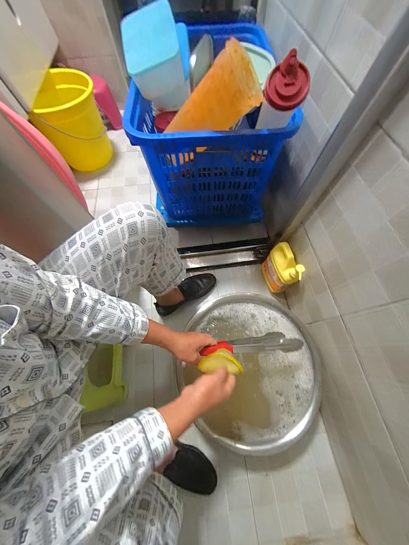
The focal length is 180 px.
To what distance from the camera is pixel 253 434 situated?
0.53 metres

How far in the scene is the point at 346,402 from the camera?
1.711 ft

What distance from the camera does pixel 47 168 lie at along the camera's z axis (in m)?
0.36

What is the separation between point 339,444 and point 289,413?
0.645 feet

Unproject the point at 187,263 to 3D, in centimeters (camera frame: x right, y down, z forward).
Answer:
(-7.9, -4.2, 83.8)

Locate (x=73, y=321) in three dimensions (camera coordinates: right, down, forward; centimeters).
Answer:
(-23.8, 8.9, 33.3)

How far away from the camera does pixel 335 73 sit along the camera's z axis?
0.43 metres

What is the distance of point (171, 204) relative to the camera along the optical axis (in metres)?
0.69

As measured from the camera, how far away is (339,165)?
43.5cm

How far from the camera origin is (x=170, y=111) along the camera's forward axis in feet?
1.88

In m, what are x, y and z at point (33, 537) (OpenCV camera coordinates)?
(-0.191, 0.297, 0.205)

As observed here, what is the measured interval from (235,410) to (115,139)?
1.60m

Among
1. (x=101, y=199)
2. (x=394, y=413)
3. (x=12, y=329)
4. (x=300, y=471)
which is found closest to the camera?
(x=12, y=329)

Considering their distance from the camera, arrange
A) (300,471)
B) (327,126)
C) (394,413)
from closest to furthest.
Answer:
(394,413) → (327,126) → (300,471)

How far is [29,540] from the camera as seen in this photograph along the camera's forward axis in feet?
0.66

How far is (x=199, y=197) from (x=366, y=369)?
69.1cm

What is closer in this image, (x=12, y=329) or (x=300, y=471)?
(x=12, y=329)

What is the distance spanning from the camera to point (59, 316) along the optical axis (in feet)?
0.99

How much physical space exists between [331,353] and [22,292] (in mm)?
731

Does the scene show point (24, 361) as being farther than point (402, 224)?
No

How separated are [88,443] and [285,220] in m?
0.79

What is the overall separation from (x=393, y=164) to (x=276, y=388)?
619 millimetres

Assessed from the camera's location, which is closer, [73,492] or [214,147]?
[73,492]
